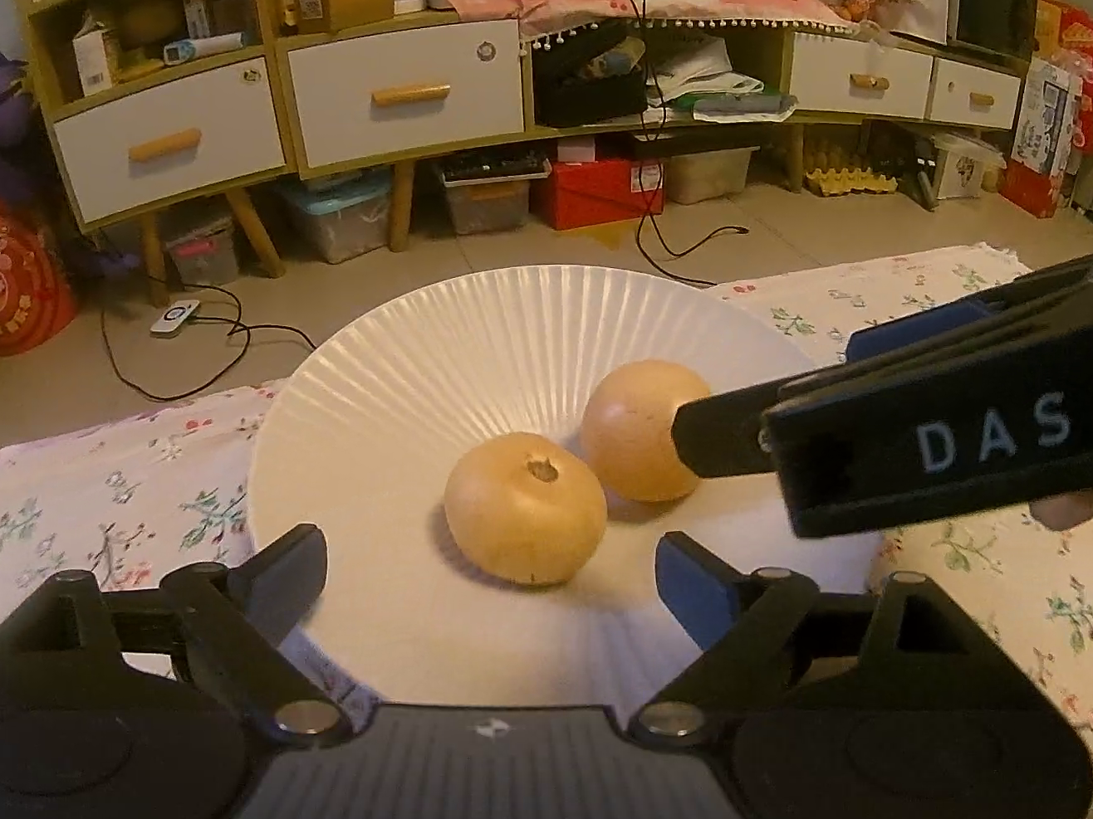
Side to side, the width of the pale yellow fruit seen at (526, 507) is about 5.0 cm.
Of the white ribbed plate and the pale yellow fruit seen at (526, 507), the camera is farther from the white ribbed plate.
